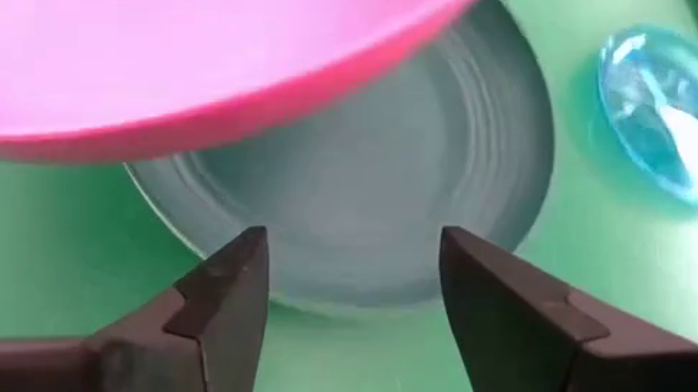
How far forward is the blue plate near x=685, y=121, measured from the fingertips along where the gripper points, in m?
0.260 m.
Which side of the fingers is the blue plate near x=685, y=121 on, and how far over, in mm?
285 mm to the right.
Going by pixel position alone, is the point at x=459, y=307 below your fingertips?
Yes.
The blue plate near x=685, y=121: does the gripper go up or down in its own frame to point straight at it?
Down.
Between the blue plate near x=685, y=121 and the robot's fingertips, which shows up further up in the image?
The blue plate near x=685, y=121.
